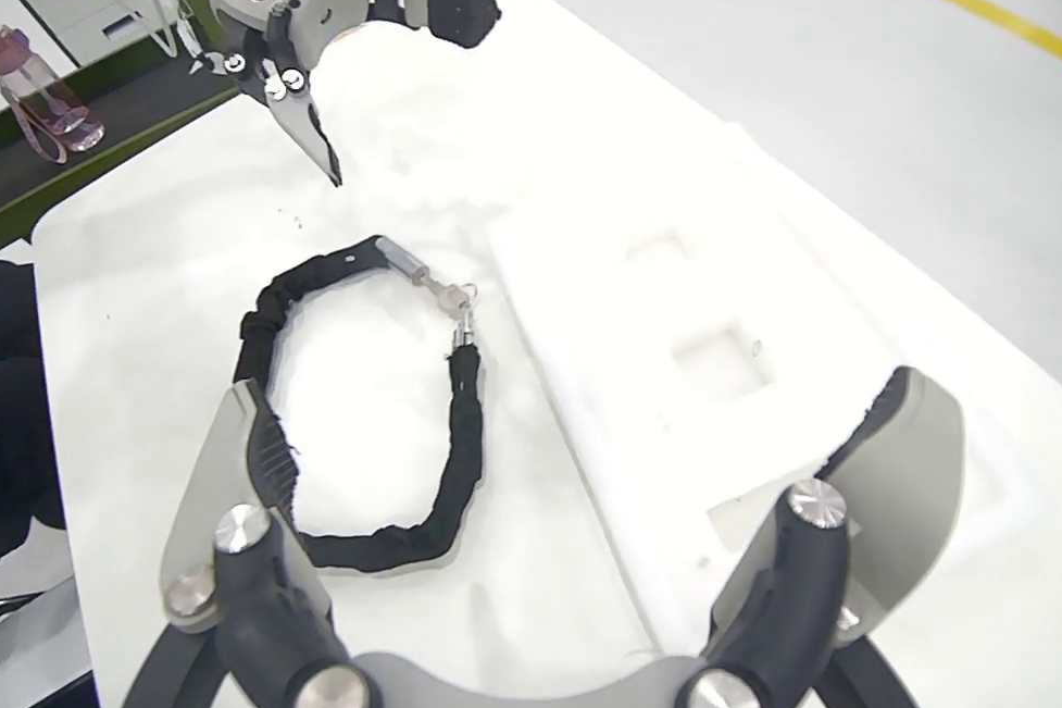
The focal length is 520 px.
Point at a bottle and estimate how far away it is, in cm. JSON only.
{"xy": [36, 91], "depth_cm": 82.5}
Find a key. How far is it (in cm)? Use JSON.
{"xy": [453, 297], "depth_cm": 39.1}
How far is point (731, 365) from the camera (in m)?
0.311
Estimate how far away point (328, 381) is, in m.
0.382
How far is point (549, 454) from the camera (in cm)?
33.2
